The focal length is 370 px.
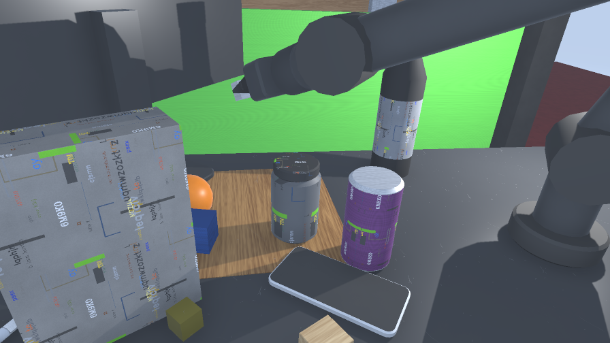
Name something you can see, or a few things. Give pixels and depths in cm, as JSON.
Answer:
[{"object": "bottle", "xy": [398, 116], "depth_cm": 64.7}, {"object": "block", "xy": [184, 318], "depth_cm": 36.9}, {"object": "jar", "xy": [295, 197], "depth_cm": 47.6}, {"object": "monitor", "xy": [107, 58], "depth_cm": 50.2}]

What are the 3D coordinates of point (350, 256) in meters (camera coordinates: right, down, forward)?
(0.058, 0.107, 0.471)

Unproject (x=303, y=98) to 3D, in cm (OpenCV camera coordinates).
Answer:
(-0.5, -20.8, 105.5)

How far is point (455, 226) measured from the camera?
57.2 centimetres

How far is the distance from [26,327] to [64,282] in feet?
0.15

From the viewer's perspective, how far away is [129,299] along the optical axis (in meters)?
0.36

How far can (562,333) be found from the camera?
404 mm

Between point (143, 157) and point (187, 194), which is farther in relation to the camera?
point (187, 194)

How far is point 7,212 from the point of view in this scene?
0.881ft

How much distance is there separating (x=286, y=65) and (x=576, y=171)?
39.5 cm

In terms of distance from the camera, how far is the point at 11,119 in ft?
1.44

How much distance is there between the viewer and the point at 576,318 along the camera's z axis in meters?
0.42

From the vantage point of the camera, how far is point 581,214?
486 millimetres

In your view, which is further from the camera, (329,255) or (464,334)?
(329,255)

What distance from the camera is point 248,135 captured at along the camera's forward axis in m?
1.08

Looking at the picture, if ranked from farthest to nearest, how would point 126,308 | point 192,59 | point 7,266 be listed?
point 192,59, point 126,308, point 7,266

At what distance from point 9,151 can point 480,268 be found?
1.697 feet

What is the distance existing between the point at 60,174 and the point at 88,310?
13.9cm
